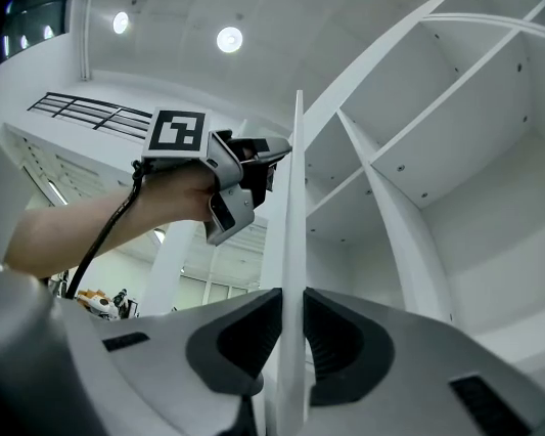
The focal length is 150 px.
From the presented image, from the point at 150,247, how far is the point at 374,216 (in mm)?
5573

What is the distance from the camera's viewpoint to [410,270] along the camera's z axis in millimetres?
133

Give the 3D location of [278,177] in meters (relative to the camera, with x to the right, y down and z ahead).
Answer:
(0.078, -0.548, 2.057)

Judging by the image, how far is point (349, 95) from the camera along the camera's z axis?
14.29 inches

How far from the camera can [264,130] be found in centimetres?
350.2

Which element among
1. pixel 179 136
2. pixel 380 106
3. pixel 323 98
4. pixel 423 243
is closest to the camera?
pixel 179 136

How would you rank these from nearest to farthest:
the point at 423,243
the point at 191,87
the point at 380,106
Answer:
the point at 423,243, the point at 380,106, the point at 191,87

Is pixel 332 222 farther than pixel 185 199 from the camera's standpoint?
Yes

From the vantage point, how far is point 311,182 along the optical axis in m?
0.627

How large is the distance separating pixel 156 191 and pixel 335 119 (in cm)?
53.0

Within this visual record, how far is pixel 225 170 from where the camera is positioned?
15.8cm

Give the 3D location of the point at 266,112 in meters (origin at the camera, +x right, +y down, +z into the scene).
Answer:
(-0.206, -2.589, 3.377)

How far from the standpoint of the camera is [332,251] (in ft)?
1.559

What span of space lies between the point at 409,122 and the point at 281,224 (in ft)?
3.644

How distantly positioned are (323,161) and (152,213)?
592 mm

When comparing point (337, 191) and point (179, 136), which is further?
point (337, 191)

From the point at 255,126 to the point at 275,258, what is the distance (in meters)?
3.411

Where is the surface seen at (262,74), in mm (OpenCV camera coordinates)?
(-361, -3561, 3043)

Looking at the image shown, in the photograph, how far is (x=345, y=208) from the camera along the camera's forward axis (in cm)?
34.0

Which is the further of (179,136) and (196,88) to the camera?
(196,88)

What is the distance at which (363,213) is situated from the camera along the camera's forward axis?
346mm

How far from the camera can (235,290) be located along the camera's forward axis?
6204 millimetres

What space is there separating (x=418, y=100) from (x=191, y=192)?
2.192ft
